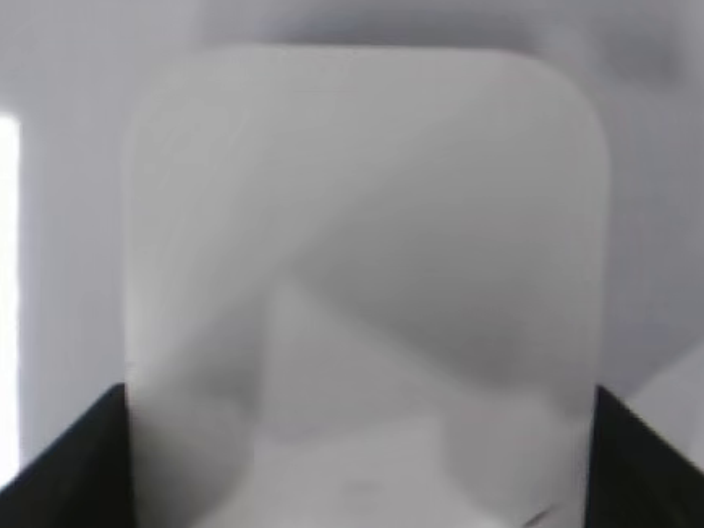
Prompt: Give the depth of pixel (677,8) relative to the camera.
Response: About 103 mm from the camera.

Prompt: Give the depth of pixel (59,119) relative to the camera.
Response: About 120 mm from the camera.

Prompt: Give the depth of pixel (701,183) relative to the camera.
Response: About 107 mm from the camera.

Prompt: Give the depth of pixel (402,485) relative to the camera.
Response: About 108 mm from the camera.

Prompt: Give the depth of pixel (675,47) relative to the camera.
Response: About 104 mm from the camera.

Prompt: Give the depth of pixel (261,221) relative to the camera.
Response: About 101 mm from the camera.

